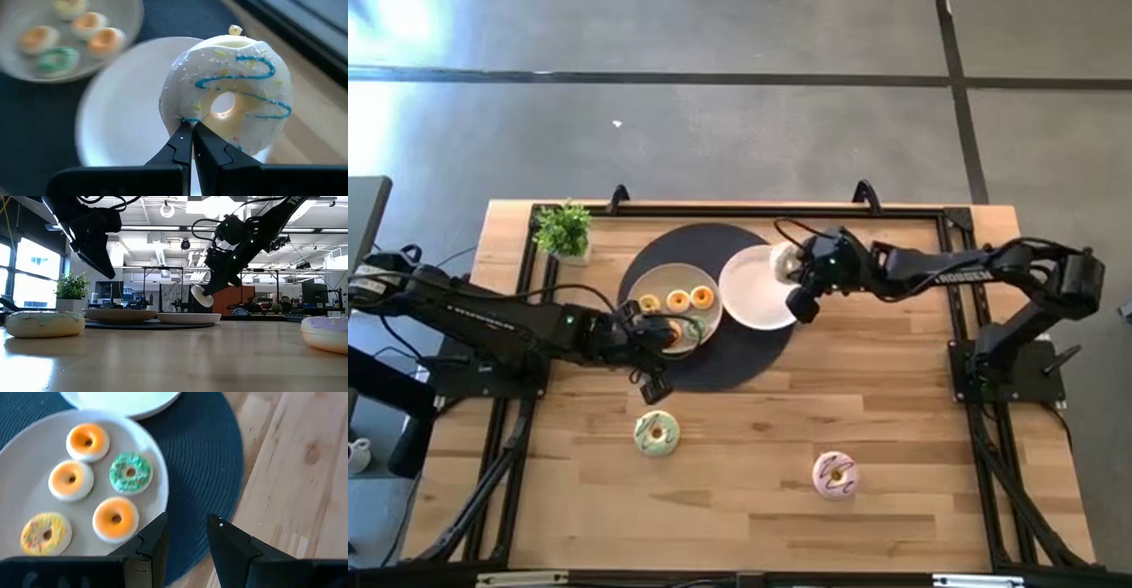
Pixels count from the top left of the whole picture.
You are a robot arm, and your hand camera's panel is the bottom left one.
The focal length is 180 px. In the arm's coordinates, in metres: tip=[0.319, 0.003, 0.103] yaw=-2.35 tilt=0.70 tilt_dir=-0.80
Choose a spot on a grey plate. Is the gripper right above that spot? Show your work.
Grey plate: at (22, 495)
Where the gripper would land: (182, 538)
Error right in the image ~ -0.189 m
Error up in the image ~ 0.046 m
Image right, in the arm's axes = (cos(yaw), sin(yaw)) = (cos(-2.35), sin(-2.35)) = (-0.703, -0.711)
Image up, in the arm's axes = (-sin(yaw), cos(yaw)) = (0.711, -0.703)
Move = error right * image right + error up * image up = -0.189 * (-0.703, -0.711) + 0.046 * (0.711, -0.703) = (0.166, 0.102) m
New position = tip + move = (0.319, 0.003) + (0.166, 0.102) = (0.485, 0.105) m
Length of the move = sqrt(0.166**2 + 0.102**2) = 0.195 m
Lined up (within 0.02 m)? 0.195 >= 0.02, so no
